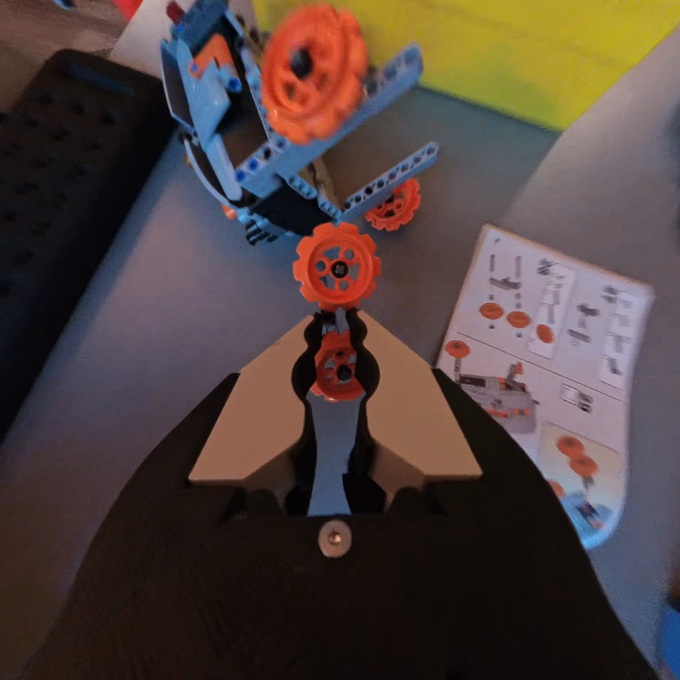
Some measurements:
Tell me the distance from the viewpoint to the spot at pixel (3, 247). about 18.1 centimeters
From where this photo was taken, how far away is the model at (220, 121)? about 15.4 centimeters
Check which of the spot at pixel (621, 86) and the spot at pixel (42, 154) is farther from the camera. the spot at pixel (621, 86)
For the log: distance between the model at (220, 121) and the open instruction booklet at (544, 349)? about 24.4 centimeters
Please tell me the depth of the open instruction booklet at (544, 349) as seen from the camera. about 19.7 centimeters
